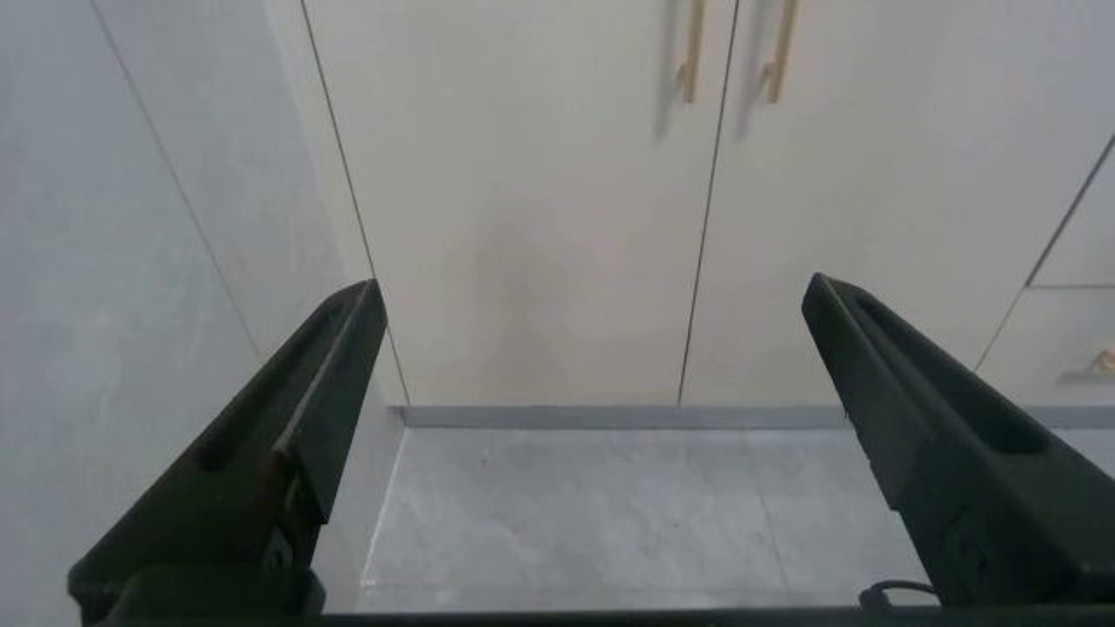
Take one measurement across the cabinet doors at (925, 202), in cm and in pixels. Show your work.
Physical span ≈ 39.5 cm
Edge pixels: (711, 202), (1070, 202)
Span in the image = 1070 − 711 = 359 px
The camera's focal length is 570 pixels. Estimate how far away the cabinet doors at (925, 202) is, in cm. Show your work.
Depth = focal length × physical span / span in the image = 570 × 39.5 / 359 = 62.7 cm
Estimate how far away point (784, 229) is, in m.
0.634
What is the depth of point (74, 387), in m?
0.335
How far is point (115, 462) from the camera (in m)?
0.362
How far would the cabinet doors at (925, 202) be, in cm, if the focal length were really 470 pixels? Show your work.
Depth = focal length × physical span / span in the image = 470 × 39.5 / 359 = 51.7 cm
